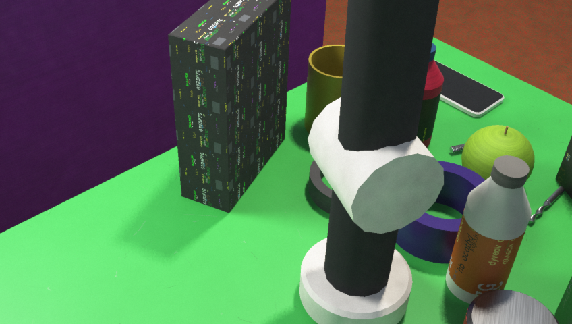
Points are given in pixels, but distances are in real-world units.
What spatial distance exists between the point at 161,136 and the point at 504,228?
661mm

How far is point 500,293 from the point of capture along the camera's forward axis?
644mm

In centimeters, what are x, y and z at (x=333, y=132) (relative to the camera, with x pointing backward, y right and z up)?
(-55.7, 3.9, 2.4)

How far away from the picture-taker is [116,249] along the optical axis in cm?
71.6

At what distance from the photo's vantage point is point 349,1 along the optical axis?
0.47 metres

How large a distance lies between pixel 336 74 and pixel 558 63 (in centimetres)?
212.8

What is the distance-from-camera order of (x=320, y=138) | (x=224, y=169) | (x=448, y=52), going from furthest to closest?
(x=448, y=52) > (x=224, y=169) > (x=320, y=138)

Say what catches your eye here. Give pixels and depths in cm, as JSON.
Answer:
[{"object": "bottle", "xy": [490, 231], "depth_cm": 61.3}, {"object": "box", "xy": [229, 95], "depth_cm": 66.7}]

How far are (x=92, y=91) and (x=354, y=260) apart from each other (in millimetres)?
540

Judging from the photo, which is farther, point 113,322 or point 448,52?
point 448,52

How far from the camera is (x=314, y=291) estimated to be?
638 mm

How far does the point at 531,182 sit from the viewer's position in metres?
0.82

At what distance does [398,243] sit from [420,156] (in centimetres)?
23.1

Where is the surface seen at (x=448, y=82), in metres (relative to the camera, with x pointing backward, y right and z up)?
(-0.968, 0.229, 0.111)

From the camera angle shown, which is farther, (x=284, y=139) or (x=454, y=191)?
(x=284, y=139)

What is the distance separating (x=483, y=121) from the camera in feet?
2.99

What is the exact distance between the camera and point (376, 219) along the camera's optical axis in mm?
548

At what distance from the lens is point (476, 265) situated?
2.114ft
